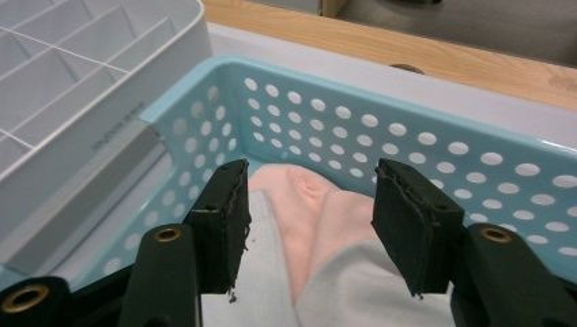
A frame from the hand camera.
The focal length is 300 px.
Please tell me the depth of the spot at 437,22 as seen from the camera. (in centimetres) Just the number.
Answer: 139.6
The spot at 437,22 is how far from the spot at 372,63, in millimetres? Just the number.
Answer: 1384
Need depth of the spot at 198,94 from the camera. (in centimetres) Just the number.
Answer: 16.8
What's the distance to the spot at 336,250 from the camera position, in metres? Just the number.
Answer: 0.149
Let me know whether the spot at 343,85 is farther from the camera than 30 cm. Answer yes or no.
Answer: no
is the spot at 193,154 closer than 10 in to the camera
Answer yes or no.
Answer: yes
